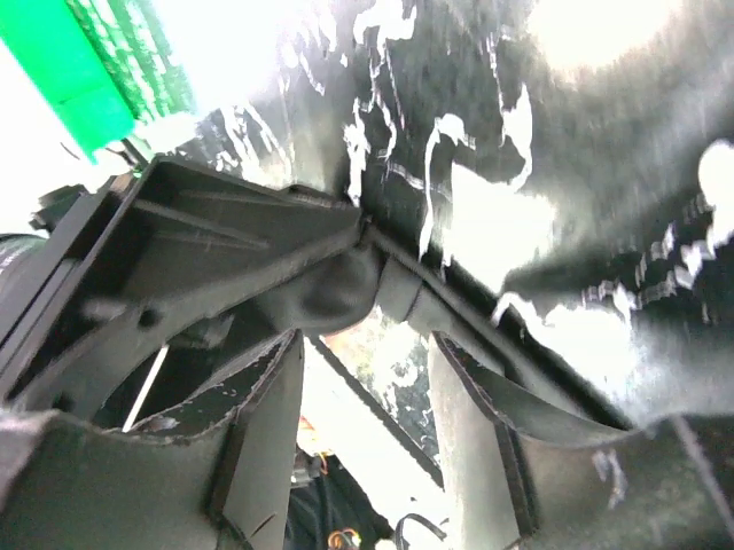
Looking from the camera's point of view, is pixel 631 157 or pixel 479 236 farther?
pixel 479 236

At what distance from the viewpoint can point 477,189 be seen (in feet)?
0.381

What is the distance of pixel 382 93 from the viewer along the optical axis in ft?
0.404

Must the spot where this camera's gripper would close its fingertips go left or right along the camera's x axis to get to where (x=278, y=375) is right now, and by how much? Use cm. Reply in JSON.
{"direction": "left", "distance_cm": 2.0}

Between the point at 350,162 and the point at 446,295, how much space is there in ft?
0.191

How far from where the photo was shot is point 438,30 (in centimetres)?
9.6

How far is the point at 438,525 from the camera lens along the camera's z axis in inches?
16.08

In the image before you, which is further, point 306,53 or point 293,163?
point 293,163

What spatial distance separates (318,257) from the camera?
0.166m

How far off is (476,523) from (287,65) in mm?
148

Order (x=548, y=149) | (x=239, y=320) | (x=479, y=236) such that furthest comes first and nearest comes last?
1. (x=239, y=320)
2. (x=479, y=236)
3. (x=548, y=149)

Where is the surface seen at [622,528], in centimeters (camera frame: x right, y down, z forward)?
(2.3, 2.3, 4.1)

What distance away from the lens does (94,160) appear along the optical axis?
1.395 ft

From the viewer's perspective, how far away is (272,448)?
0.314 feet

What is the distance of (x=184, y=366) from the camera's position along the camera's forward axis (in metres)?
0.179

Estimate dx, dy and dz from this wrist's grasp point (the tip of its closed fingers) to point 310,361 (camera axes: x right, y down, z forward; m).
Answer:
(-0.063, 0.067, 0.324)

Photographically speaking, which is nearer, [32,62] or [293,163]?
[293,163]

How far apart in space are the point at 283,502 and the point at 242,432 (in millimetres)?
45

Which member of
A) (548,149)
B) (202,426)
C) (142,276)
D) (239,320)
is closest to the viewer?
(202,426)

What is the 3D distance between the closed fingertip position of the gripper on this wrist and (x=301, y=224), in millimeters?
51

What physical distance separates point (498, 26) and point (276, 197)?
106 millimetres

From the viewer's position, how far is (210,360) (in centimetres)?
17.9

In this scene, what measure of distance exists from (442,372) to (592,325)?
0.040 meters

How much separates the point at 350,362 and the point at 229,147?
6.91 inches

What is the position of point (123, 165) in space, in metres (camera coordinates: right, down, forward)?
(-0.331, -0.153, 0.595)

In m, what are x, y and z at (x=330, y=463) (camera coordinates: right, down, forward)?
(-0.097, 0.438, 1.068)

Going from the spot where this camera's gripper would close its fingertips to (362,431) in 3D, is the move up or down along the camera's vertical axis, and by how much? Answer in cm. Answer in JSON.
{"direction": "down", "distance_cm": 14.3}
